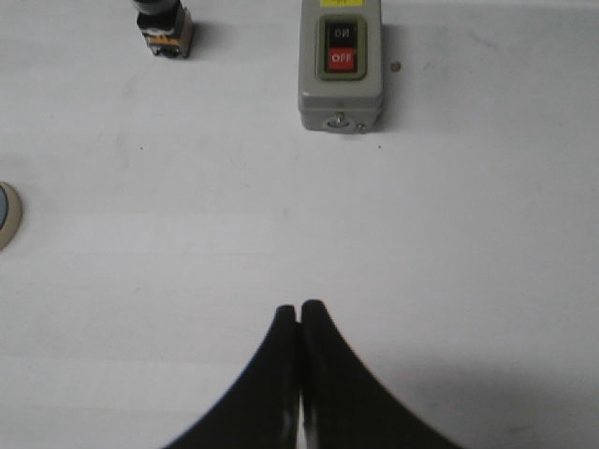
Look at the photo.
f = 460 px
Query: Find the distance between the point at x=367, y=324 and the camera. Answer in a sentence.
Result: The picture puts the point at x=367, y=324 at a depth of 0.308 metres.
Query: the depth at the point at x=320, y=367? Answer in a sentence.
Result: The camera is separated from the point at x=320, y=367 by 0.083 metres.
Query: How far would I have to move to get from the point at x=238, y=427 to the point at x=528, y=411 in a straight line? Answer in a sentence.
Result: Between the point at x=238, y=427 and the point at x=528, y=411, the distance is 0.286 metres.
Query: How far into the scene is the point at x=528, y=411, counting from the camera? Answer in a sentence.
Result: The distance between the lens and the point at x=528, y=411 is 0.289 metres.
Query: Which is closest to the camera between the point at x=497, y=278 and the point at x=238, y=427? Answer in a sentence.
Result: Between the point at x=238, y=427 and the point at x=497, y=278, the nearer to the camera turns out to be the point at x=238, y=427.
Query: Camera-to-point at x=241, y=59 range? Answer in a sentence.
Result: The distance from the camera to the point at x=241, y=59 is 0.377 metres.
Query: What's the depth of the point at x=521, y=162 in this frame? Answer in a sentence.
Result: The point at x=521, y=162 appears at a camera distance of 0.341 metres.
